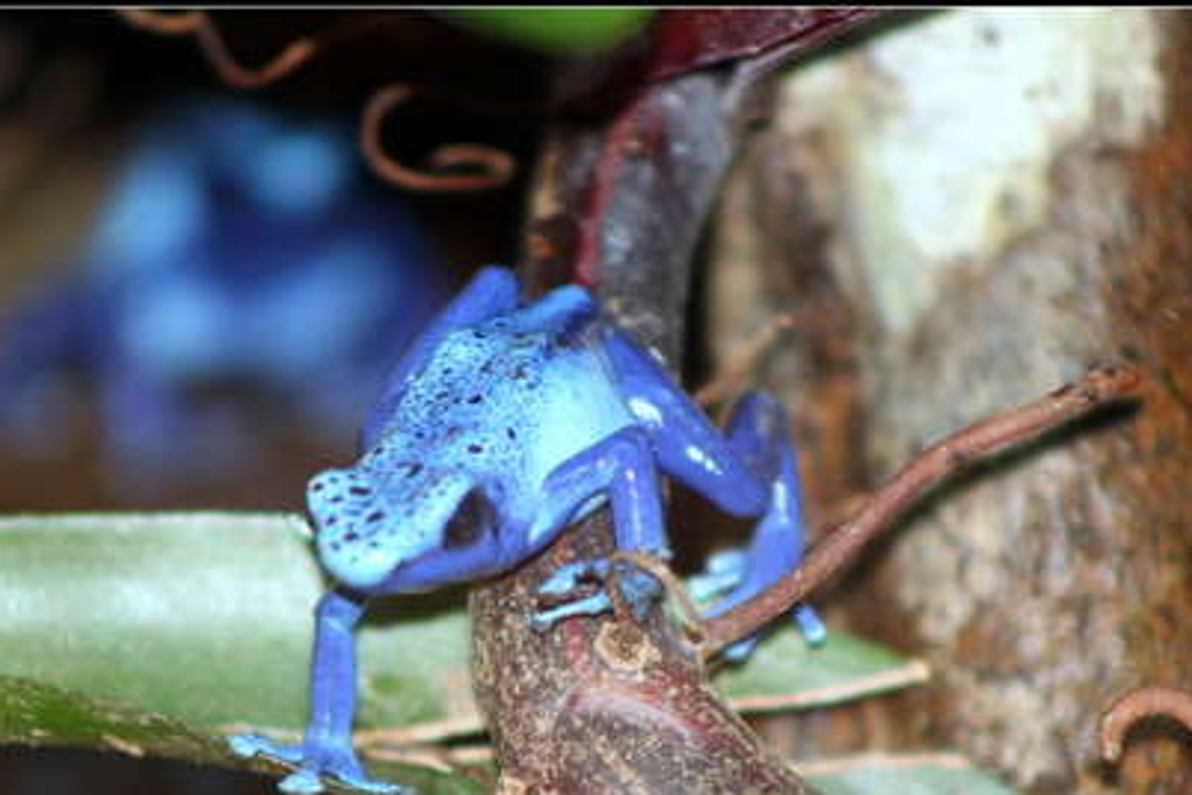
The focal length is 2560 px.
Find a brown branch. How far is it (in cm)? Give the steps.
Pixel: (914, 487)
Edges: (707, 636), (1125, 366)
Size in pixels = √((1125 − 707)² + (636 − 366)²) = 498 px
Real size ≈ 4.1 cm
Depth = focal length × real size ÷ size in pixels = 2560 × 4.1 ÷ 498 = 21.1 cm
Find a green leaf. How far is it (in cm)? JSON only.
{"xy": [212, 657], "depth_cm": 23.4}
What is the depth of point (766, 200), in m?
0.29
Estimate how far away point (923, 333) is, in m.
0.28
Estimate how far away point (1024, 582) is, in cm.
26.4
